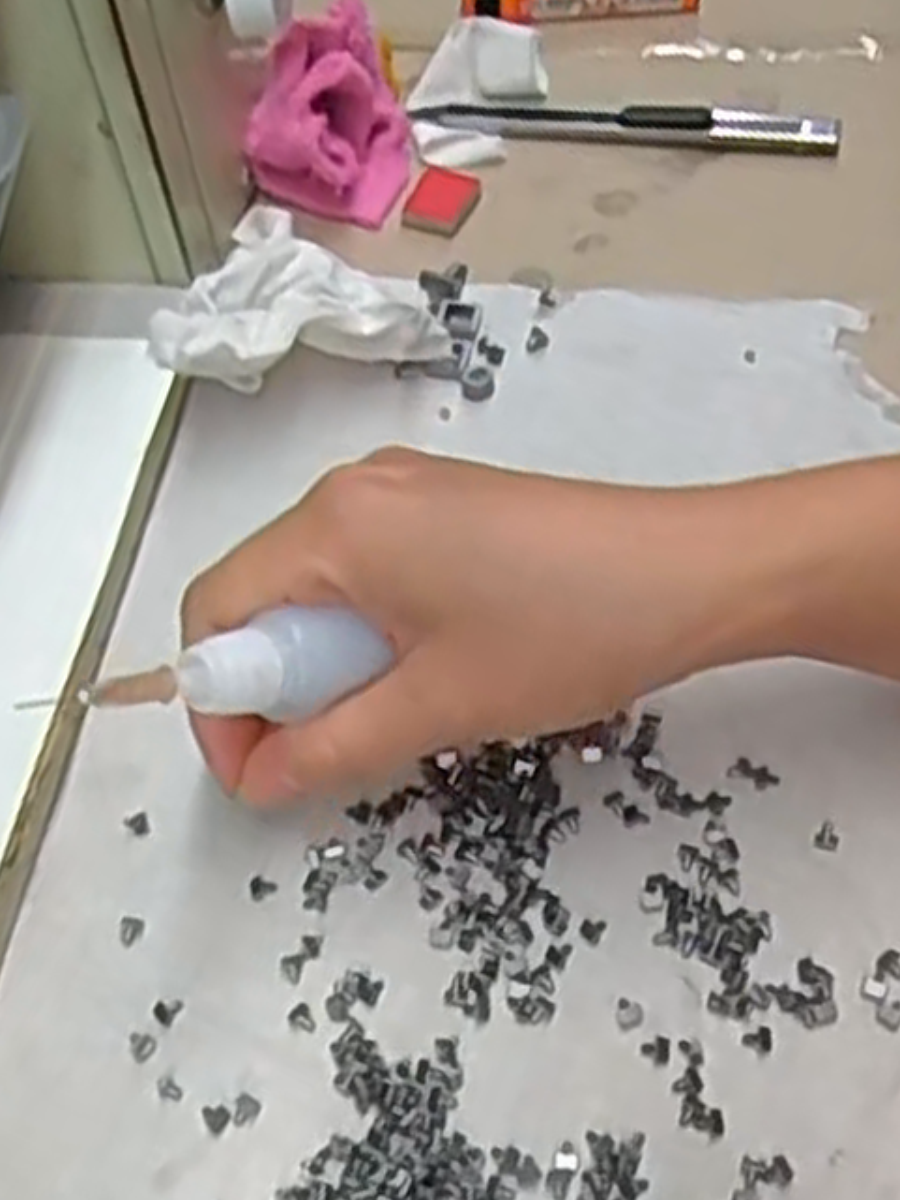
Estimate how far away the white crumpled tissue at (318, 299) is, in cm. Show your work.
Edge pixels: (149, 346), (428, 297)
Actual span ≈ 7.8 cm
Apparent span = √((428 − 149)² + (346 − 297)²) = 283 px
Focal length ≈ 1420 px
Distance from the camera = focal length × actual span ÷ apparent span = 1420 × 7.8 ÷ 283 = 39.1 cm
